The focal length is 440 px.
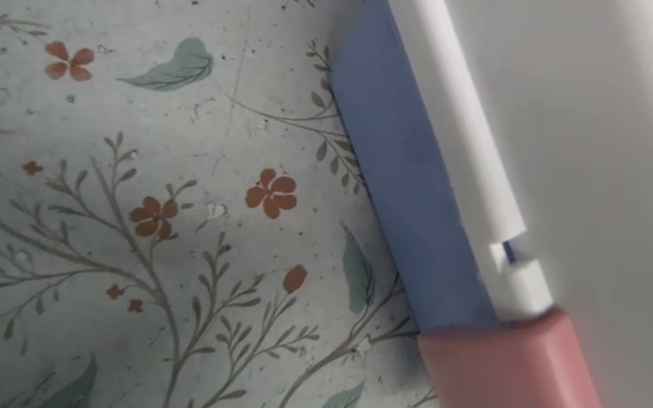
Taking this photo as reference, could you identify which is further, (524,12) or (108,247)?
(108,247)

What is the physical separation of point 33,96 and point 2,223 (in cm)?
3.5

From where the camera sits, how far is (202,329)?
0.153 m

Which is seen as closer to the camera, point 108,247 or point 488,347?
point 488,347

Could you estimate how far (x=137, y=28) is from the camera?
164 millimetres

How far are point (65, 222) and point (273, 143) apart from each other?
6.3 cm

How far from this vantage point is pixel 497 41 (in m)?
0.092

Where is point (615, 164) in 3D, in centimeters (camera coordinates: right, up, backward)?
(5.5, 0.7, -7.5)

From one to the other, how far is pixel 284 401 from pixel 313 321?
0.025m

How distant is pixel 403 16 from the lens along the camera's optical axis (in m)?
0.109

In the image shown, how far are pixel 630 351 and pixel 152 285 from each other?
0.133m

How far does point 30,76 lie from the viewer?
15.3cm

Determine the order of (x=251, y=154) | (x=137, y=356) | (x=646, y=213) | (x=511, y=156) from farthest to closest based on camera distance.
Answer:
(x=251, y=154) > (x=137, y=356) > (x=511, y=156) > (x=646, y=213)

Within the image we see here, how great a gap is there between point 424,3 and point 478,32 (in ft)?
0.052

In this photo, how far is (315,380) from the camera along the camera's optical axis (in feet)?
0.525

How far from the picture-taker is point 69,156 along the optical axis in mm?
152

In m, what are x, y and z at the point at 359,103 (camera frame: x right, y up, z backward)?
(0.013, 0.034, -0.160)

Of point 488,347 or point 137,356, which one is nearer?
point 488,347

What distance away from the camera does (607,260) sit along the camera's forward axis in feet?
0.266

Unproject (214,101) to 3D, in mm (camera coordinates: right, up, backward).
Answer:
(-36, 33, -167)

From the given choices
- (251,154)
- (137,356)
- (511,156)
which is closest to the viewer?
(511,156)

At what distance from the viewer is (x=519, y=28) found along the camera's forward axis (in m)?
0.087

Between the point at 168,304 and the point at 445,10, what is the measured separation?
11.5 cm
